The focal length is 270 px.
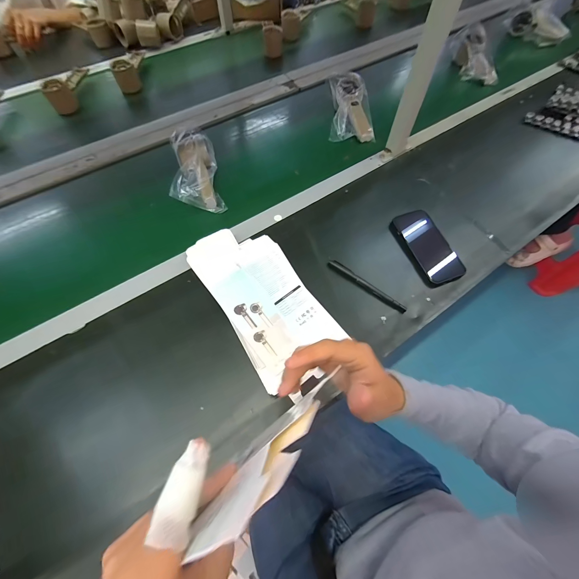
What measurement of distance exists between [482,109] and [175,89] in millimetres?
930

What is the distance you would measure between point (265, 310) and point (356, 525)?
33.9 centimetres

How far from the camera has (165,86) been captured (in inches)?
35.87

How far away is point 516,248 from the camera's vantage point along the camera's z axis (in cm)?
51.3

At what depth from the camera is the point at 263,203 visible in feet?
1.914

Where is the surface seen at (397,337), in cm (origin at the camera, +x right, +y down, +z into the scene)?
(17.2, 7.7, 43.3)

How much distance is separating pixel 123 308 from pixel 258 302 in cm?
21.4

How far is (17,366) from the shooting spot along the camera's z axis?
38.9 cm

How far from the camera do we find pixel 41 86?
0.633m

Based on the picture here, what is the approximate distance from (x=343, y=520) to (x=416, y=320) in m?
0.316

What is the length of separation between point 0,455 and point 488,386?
7.288ft

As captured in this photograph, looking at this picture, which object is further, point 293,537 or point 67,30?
point 67,30

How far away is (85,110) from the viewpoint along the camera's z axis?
2.452 feet

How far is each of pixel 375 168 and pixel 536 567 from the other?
1.992ft

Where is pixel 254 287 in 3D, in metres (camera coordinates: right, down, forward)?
(-0.052, -0.002, 0.409)

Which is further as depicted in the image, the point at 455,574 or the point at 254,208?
the point at 254,208

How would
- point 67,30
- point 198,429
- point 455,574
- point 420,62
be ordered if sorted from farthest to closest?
point 67,30
point 420,62
point 198,429
point 455,574

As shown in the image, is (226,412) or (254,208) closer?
(226,412)

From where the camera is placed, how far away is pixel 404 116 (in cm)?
54.6

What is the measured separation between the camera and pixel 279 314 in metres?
0.393

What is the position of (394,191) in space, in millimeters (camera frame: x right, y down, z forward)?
(216, -202, 561)

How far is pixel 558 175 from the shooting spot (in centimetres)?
63.3

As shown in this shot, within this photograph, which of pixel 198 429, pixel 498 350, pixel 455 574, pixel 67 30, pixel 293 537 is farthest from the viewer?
pixel 498 350
